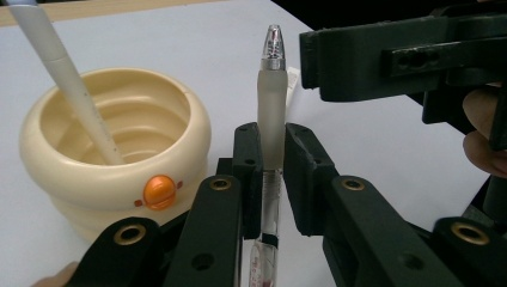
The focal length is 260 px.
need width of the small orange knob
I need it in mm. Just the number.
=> 15
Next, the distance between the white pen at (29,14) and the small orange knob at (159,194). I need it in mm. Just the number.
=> 100
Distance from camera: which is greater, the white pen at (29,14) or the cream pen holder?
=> cream pen holder
